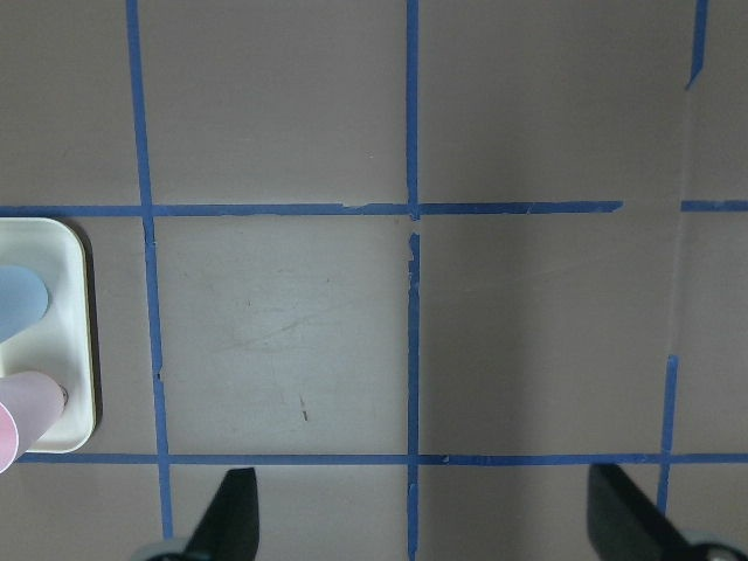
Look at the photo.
Prompt: How far in front of the end effector tip, along its axis, is the light blue cup @ 25,297?
(a) 305 millimetres (b) 436 millimetres (c) 625 millimetres (d) 896 millimetres
Response: (a)

Prompt: Must the end effector translate rightward to align with the light blue cup @ 25,297?
(a) No (b) Yes
Response: (a)

Prompt: The IKEA cup @ 32,400 is on the left or the right of the end effector?
(a) right (b) left
Response: (b)

Prompt: Looking at the wrist camera feed, what's the up/down separation between the light blue cup @ 25,297 and the gripper's pointing line? No need to be exact.
Response: up 10 millimetres

Prompt: How far away from the viewer does the IKEA cup @ 32,400 sit?
(a) 76 millimetres (b) 140 millimetres (c) 255 millimetres (d) 465 millimetres
Response: (d)

